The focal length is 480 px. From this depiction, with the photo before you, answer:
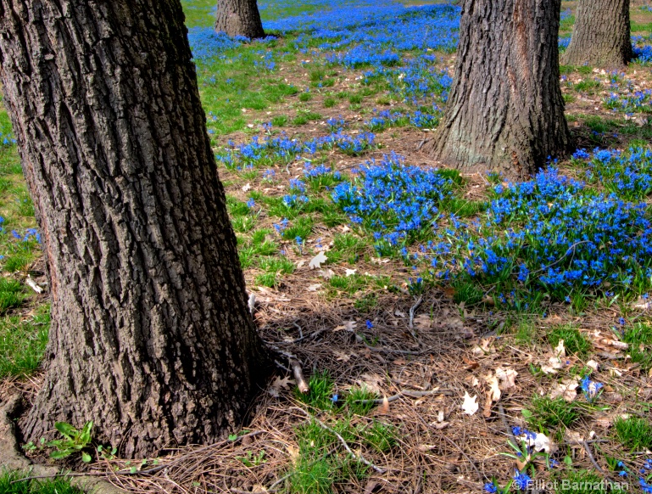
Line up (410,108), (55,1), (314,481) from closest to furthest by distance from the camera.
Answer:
(55,1) → (314,481) → (410,108)

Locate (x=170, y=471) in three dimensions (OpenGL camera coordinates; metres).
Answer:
(-0.77, -1.12, -2.41)

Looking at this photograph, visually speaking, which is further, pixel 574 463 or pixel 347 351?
pixel 347 351

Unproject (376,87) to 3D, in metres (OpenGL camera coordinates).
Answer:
(0.98, 3.09, -9.31)

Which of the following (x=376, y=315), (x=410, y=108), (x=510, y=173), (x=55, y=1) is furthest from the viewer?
(x=410, y=108)

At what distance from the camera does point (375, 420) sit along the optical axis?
2633 millimetres

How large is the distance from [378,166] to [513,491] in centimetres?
397

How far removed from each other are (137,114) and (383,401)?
1.98 metres

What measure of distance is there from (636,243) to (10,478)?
4432 millimetres

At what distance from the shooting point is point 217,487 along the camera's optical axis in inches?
92.4

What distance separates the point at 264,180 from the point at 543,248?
3.27 m

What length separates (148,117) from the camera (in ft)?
6.80

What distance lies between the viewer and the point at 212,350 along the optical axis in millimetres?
2532

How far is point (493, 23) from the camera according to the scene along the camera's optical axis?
16.4ft

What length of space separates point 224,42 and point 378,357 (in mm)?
14461

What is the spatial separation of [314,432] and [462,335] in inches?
51.6

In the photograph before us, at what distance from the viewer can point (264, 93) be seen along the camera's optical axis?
970 cm

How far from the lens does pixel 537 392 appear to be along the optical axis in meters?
2.81

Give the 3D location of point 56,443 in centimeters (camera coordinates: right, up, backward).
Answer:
(-138, -100, -247)

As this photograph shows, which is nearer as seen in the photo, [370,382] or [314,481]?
[314,481]

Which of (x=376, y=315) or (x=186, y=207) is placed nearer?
(x=186, y=207)

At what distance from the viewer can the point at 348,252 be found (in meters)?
4.32

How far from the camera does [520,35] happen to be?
5001mm
